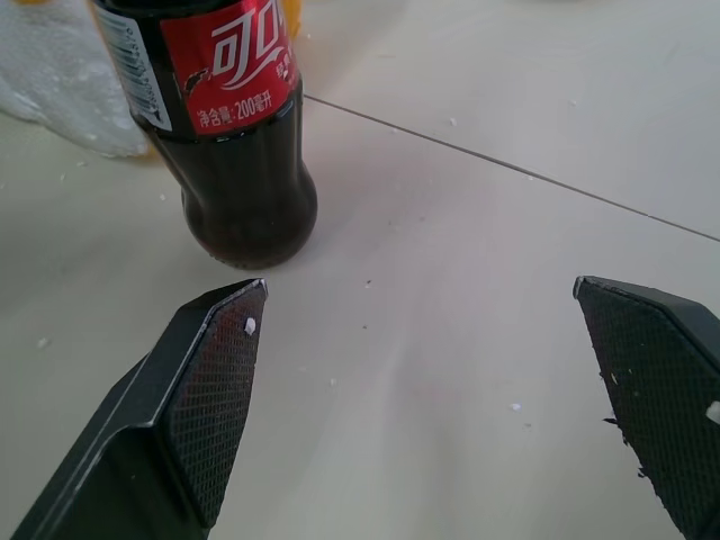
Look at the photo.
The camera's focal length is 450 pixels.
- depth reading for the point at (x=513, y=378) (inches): 7
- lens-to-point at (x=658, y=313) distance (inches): 3
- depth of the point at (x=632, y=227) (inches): 9
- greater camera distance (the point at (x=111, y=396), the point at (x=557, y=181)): point at (x=557, y=181)
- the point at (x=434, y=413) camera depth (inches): 7
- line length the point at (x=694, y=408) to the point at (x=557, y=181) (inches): 8
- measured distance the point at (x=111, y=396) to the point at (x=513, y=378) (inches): 6
